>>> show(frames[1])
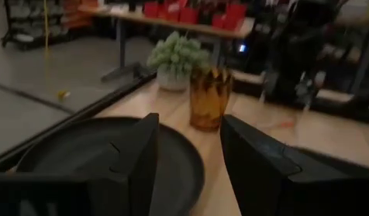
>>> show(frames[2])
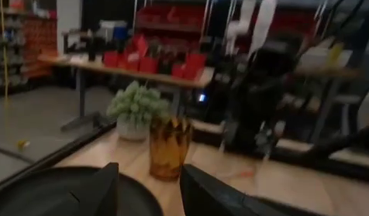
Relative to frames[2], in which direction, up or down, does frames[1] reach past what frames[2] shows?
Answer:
Down
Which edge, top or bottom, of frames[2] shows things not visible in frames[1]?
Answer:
Top
